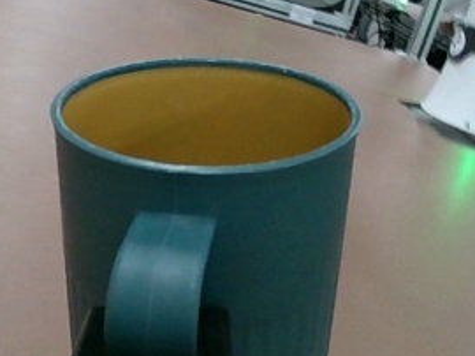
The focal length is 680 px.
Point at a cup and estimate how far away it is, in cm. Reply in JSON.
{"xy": [241, 247], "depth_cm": 14.5}
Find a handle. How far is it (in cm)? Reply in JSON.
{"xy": [164, 252], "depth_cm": 13.2}
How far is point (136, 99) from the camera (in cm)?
19.8
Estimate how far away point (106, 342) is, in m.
0.131
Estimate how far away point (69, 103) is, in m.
0.175
